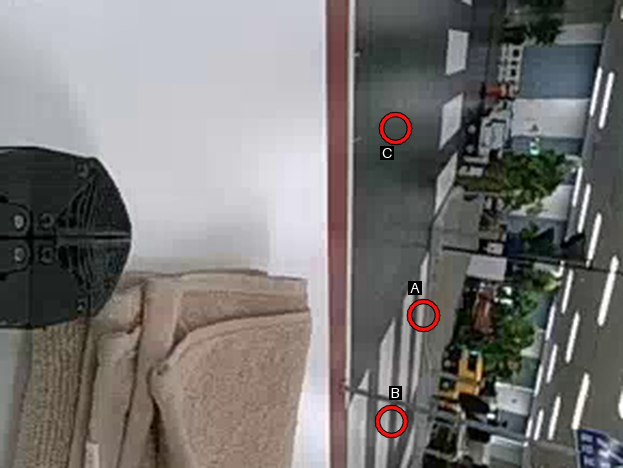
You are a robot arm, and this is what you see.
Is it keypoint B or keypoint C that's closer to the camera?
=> keypoint C
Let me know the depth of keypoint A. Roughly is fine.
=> 6.7 metres
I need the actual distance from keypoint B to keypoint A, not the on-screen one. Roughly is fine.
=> 1.7 metres
